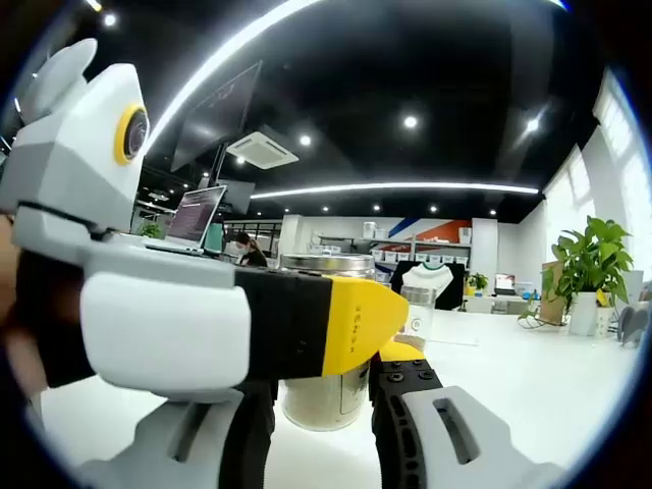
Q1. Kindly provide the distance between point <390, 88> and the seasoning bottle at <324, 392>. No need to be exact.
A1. Estimated: 266 centimeters.

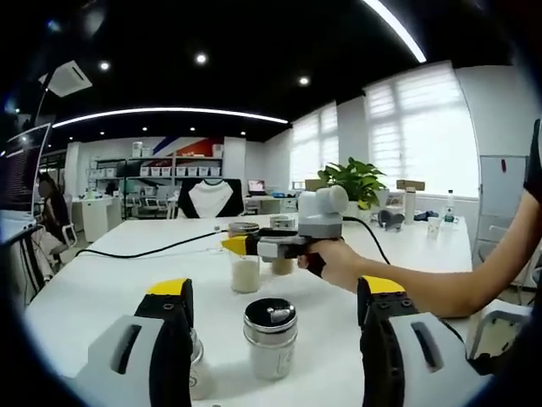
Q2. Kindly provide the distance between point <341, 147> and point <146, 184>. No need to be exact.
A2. Estimated: 490 centimeters.

